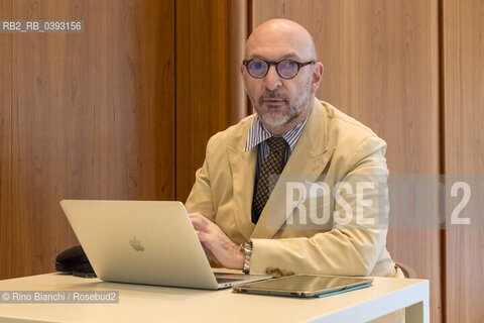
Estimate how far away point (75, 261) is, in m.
1.908
